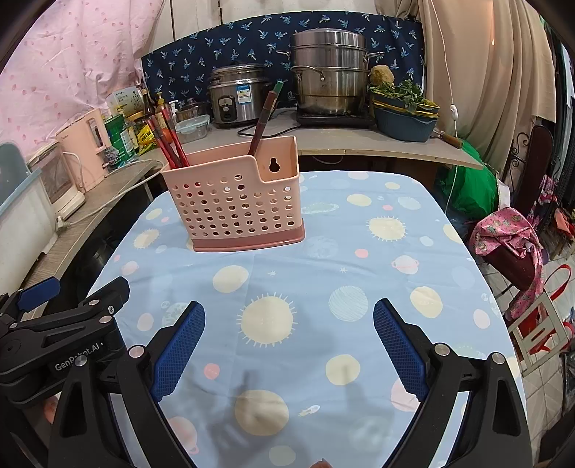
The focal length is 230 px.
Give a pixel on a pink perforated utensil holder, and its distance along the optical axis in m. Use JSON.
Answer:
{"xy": [234, 202], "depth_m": 0.294}

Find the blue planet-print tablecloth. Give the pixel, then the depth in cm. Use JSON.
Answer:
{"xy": [307, 275], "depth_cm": 29.4}

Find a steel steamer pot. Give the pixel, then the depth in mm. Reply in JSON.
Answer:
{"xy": [329, 74], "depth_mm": 585}

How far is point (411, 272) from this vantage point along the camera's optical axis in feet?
0.902

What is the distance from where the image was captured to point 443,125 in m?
0.804

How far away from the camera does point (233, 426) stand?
6.19 inches

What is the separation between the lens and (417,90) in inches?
19.92

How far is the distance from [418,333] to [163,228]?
1.538ft

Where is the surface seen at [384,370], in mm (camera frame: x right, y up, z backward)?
(99, -139, -186)

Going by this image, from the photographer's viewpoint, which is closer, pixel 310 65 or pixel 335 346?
pixel 335 346

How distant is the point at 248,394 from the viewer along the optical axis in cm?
18.5

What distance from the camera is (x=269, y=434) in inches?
5.91

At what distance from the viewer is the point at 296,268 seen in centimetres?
30.5

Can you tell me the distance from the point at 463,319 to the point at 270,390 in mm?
247

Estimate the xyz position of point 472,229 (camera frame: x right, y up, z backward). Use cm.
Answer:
(81.5, 2.8, -75.4)

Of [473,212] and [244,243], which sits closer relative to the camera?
[244,243]

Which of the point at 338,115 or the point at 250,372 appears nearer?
the point at 250,372

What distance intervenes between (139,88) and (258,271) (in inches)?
51.39

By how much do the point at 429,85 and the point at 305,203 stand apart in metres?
0.942

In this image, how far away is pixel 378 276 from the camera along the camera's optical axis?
278 millimetres
